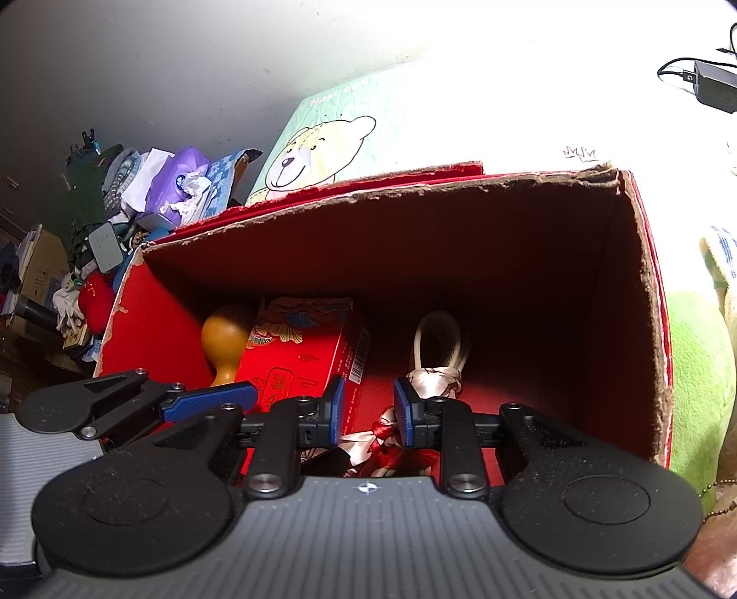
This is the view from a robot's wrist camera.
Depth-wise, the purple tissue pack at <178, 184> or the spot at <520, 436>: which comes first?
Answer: The spot at <520, 436> is closer.
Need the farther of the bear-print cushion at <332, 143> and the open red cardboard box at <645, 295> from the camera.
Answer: I'd go with the bear-print cushion.
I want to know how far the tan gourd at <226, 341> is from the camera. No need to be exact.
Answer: Somewhere near 24 cm.
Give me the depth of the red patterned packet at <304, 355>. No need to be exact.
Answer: Roughly 21 cm from the viewpoint.
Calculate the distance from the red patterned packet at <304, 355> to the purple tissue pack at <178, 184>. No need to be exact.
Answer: My estimate is 48 cm.
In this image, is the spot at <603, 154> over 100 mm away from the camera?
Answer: yes
